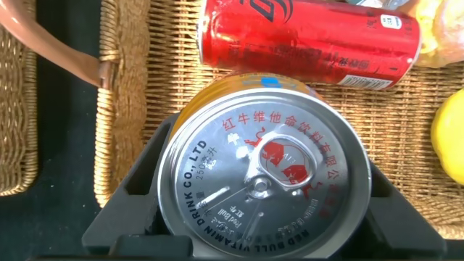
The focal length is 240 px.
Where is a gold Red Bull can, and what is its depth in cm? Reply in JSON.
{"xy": [264, 173], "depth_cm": 7.4}
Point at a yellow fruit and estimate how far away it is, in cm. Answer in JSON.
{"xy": [446, 133], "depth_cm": 18.1}
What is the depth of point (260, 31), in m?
0.155
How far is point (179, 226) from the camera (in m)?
0.077
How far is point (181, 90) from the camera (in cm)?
21.0
